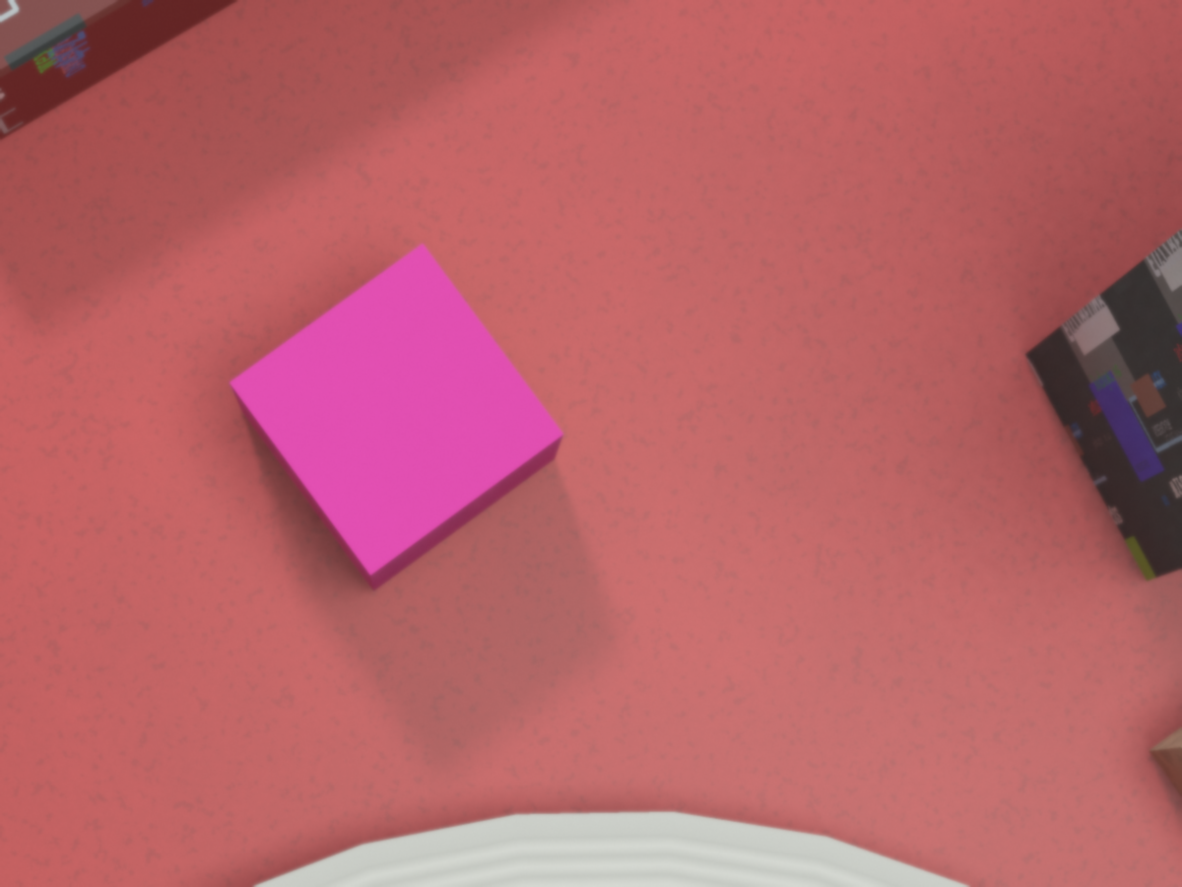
The distance between the lens and the point at (413, 433) is 19.7 inches.
The cube @ (398, 417) appears at a camera distance of 19.7 inches.
From the lens, the point at (172, 5) is about 20.4 inches away.
Looking through the camera, the point at (63, 428) is about 20.9 inches away.
